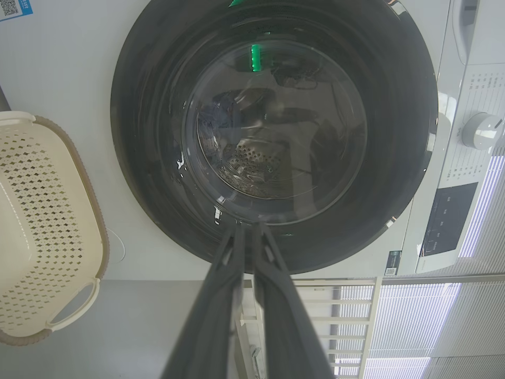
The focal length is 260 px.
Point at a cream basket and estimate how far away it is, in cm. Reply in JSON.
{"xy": [13, 237], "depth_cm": 41.9}
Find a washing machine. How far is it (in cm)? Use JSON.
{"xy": [295, 115], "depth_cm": 39.2}
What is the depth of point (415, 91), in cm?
31.9
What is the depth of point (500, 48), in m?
0.322
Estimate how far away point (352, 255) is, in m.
0.430
